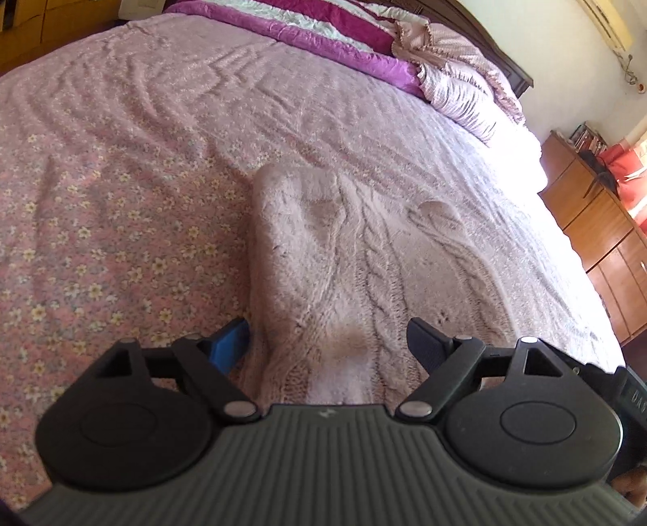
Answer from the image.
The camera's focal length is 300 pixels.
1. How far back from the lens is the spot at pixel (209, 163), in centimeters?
26.8 cm
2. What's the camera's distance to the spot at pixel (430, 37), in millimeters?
1153 mm
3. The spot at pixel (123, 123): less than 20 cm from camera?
No
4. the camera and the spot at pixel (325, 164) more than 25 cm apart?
Yes
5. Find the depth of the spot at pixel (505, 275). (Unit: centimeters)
39.0 cm
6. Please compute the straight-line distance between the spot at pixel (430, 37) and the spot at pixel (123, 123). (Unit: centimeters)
146.9 cm
